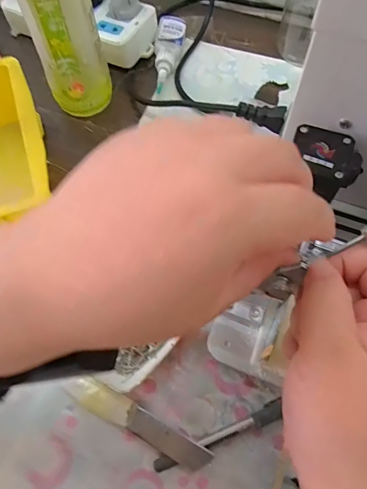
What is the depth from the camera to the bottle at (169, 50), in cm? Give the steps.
Edge pixels: (174, 16), (157, 94)
Actual size across the view ~ 9.6 cm
Apparent size = sqrt((174 - 157)**2 + (94 - 16)**2) = 80 px
Focal length ~ 380 px
Distance = focal length * actual size / apparent size = 380 * 9.6 / 80 = 45.6 cm
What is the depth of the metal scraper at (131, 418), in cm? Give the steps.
Edge pixels: (70, 382), (208, 463)
Actual size across the view ~ 12.1 cm
Apparent size = sqrt((208 - 70)**2 + (463 - 382)**2) = 160 px
Distance = focal length * actual size / apparent size = 380 * 12.1 / 160 = 28.7 cm
